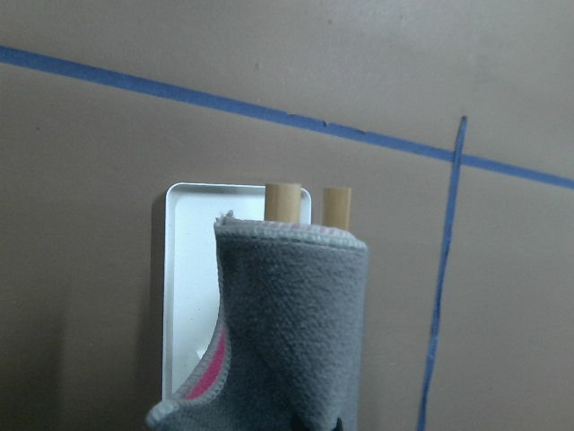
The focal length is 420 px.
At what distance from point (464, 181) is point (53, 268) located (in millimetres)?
336

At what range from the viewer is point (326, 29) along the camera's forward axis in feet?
1.057

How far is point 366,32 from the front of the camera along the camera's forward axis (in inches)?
13.20

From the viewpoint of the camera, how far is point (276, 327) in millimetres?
110

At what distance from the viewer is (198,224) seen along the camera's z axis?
29.2 cm

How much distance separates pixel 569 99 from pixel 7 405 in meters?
0.547

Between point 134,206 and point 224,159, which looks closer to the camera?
point 134,206

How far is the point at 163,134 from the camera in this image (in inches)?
11.10

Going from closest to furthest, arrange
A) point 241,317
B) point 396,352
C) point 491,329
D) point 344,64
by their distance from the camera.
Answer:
point 241,317
point 344,64
point 396,352
point 491,329

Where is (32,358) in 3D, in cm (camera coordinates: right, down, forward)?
(-15.8, 8.8, 25.8)

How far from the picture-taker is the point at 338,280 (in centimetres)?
10.8

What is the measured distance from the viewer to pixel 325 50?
1.059 feet

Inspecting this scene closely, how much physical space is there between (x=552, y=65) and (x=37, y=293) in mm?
489

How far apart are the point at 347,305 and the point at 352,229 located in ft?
0.757

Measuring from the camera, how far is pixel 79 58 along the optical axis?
10.30 inches

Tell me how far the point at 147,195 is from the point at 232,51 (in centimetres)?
11.8

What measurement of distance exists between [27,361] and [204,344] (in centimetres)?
11.0

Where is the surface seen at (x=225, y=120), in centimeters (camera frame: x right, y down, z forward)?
(-4.4, -6.9, 29.7)

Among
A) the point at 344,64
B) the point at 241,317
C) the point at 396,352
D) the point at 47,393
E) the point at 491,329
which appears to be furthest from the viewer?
the point at 491,329

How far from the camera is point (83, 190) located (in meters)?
0.266

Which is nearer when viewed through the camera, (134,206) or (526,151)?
(134,206)

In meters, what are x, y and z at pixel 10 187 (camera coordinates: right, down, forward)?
(-0.167, -0.018, 0.251)

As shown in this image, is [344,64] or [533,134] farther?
[533,134]
